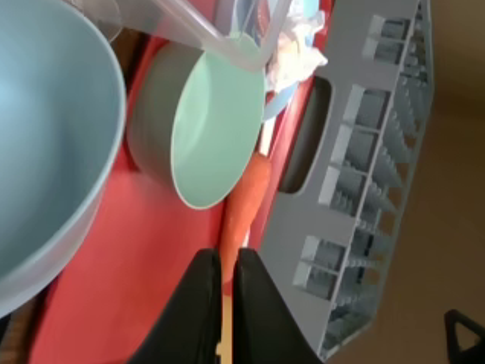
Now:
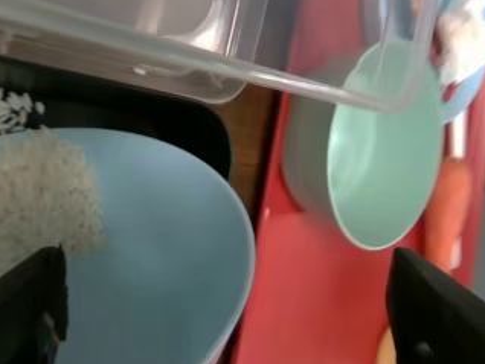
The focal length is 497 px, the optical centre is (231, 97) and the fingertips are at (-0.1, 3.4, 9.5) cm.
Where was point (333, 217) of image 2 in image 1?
[171, 170]
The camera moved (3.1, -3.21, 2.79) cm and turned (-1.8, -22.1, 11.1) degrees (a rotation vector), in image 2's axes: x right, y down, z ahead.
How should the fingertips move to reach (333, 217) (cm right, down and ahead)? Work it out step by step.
Match in image 1: (171, 170)
Lens distortion: small
With the camera's turn undone = (171, 170) rotated by (1.8, 22.1, -11.1) degrees = (379, 148)
Shift in y = 148 − 217 = -69 px
Pixels from centre = 148 − 97 = 51 px
Depth = (focal length × move down − pixels from centre × move ahead) ÷ shift = (497 × (-3.21) − 51 × 2.79) ÷ (-69) = (-1595.37 − 142.29) ÷ (-69) = -1737.66 ÷ (-69) = 25.2 cm
Right of the camera = (x − centre x) × depth ÷ focal length = (333 − 231) × 25.2 ÷ 497 = 5.2 cm
Down from the camera = (y − centre y) × depth ÷ focal length = (217 − 97) × 25.2 ÷ 497 = 6.1 cm
Offset = (right, down, depth) − fingertips = (5.2, 6.1, 25.2) − (-0.1, 3.4, 9.5) = (5.3, 2.7, 15.7) cm
Between the fingers? no
